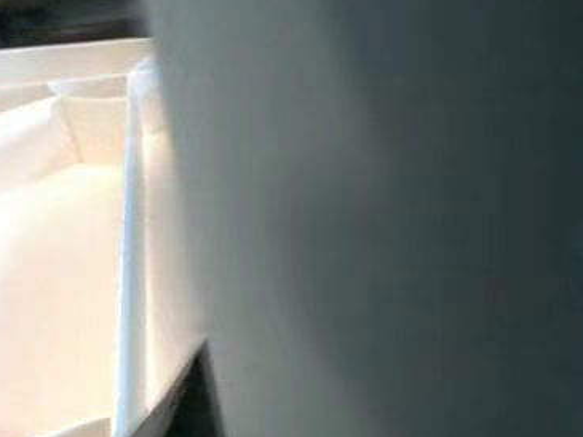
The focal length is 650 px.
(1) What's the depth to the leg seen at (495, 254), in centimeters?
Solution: I'd say 4.7 centimeters.
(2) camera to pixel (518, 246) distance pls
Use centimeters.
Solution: Maybe 4.7 centimeters.
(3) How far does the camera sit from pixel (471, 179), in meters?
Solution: It's about 0.046 meters away.
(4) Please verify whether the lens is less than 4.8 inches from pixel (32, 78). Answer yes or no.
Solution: No
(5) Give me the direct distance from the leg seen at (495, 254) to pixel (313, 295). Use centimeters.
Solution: I'd say 1.5 centimeters.
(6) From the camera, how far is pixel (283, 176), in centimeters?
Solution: It's roughly 5.1 centimeters from the lens.
